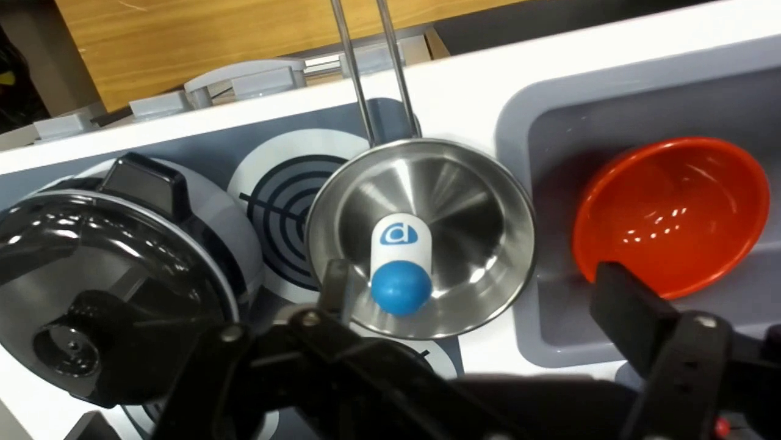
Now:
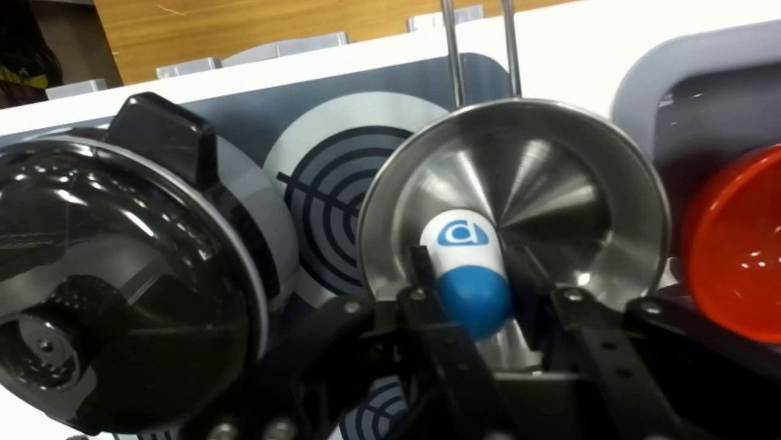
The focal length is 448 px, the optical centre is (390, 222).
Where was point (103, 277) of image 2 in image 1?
[108, 290]
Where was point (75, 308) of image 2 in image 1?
[90, 316]
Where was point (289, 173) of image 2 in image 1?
[249, 193]
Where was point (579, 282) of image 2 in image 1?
[487, 266]
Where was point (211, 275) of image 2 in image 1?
[190, 282]
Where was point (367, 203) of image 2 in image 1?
[310, 219]
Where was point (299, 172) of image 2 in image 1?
[257, 192]
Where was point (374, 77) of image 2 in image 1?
[309, 118]
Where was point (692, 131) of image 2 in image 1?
[582, 134]
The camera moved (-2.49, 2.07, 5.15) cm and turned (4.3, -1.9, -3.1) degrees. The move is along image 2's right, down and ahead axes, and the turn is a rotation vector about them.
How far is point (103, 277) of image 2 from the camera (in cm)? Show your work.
Match in image 1: (108, 290)
Lens distortion: small
Without the rotation = (108, 290) rotated by (-4.3, 1.9, 3.1) degrees = (121, 308)
Disparity in y = 308 - 277 = 31 px
Pixels from centre = 308 - 222 = 86 px
Depth = (focal length * move down - pixels from centre * move ahead) / disparity = (448 * 2.07 - 86 * 5.15) / 31 = (927.36 - 442.9) / 31 = 484.46 / 31 = 15.6 cm
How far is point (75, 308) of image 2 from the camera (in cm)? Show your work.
Match in image 1: (90, 316)
Lens distortion: small
Without the rotation = (90, 316) rotated by (-4.3, 1.9, 3.1) degrees = (101, 333)
Disparity in x = 101 - 75 = 26 px
Pixels from centre = 101 - 390 = -289 px
Depth = (focal length * move right - pixels from centre * move ahead) / disparity = (448 * (-2.49) - (-289) * 5.15) / 26 = (-1115.52 - (-1488.35)) / 26 = 372.83 / 26 = 14.3 cm
